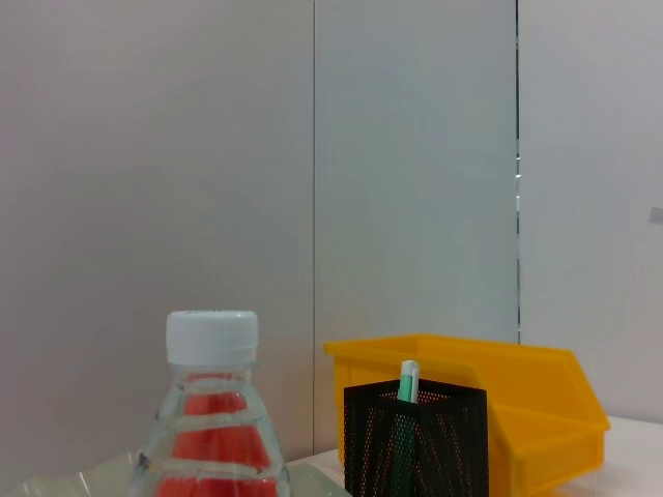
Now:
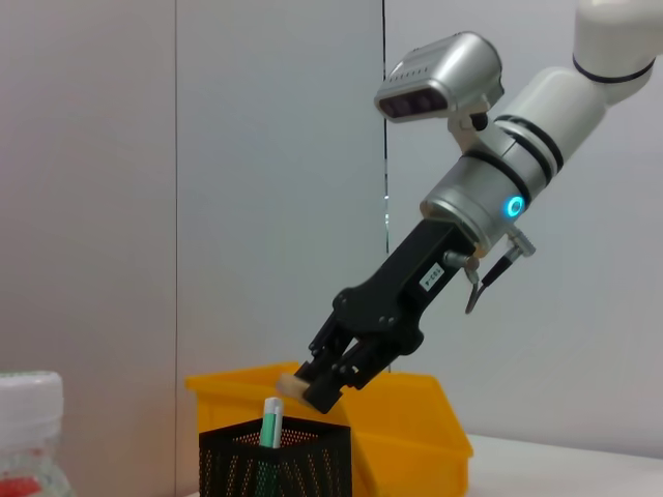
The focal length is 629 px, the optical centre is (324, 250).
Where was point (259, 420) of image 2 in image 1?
[397, 381]
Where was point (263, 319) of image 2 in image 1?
[394, 292]
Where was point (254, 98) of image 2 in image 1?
[386, 78]
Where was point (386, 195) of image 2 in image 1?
[518, 174]
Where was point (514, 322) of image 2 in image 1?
[657, 301]
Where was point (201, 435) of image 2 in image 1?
[346, 389]
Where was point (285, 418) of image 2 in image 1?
[421, 380]
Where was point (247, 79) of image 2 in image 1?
[379, 59]
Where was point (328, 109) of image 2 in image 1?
[459, 85]
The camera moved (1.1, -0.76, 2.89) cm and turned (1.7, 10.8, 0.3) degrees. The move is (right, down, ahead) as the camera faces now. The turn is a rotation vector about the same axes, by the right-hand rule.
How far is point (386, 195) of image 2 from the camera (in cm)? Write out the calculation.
Match in image 1: (518, 174)
Lens distortion: small
Without the rotation = (518, 174) rotated by (-1.7, -10.8, -0.3) degrees = (393, 195)
Shift in x = 393 - 386 = 7 px, too small to triangulate
Estimated depth: about 97.1 cm
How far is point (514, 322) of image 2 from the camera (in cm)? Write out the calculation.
Match in image 1: (657, 301)
Lens distortion: small
Without the rotation = (657, 301) rotated by (-1.7, -10.8, -0.3) degrees = (518, 314)
Shift in y = 314 - 322 = -8 px, too small to triangulate
Estimated depth: about 85.4 cm
